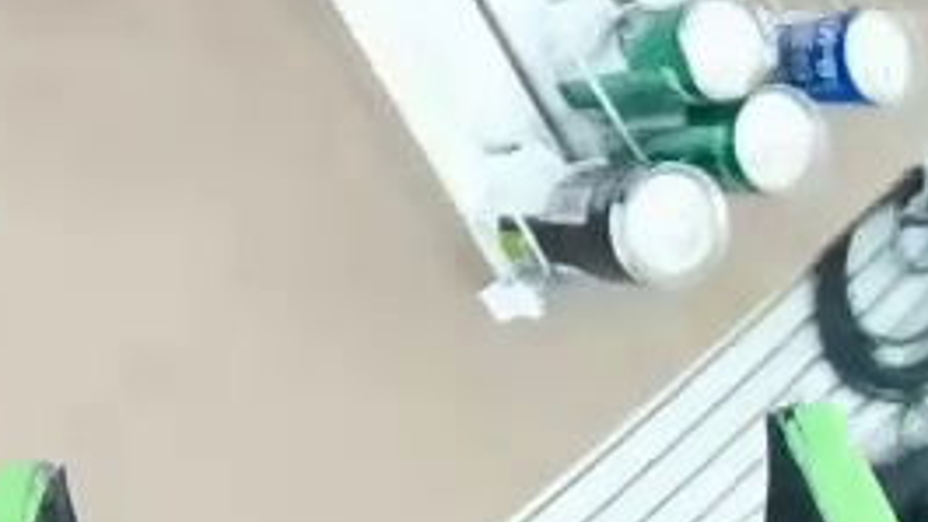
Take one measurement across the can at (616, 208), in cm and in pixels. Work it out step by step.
True size ≈ 5.1 cm
Opposite edges: (616, 166), (616, 282)
Size in the image = 282 - 166 = 116 px
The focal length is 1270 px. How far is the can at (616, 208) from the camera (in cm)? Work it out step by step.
Distance = focal length · true size / size in the image = 1270 · 5.1 / 116 = 55.8 cm
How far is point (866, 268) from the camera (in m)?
0.94
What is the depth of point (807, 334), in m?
0.92
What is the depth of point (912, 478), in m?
0.92
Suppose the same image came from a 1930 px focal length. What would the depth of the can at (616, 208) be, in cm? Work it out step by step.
Distance = focal length · true size / size in the image = 1930 · 5.1 / 116 = 84.9 cm
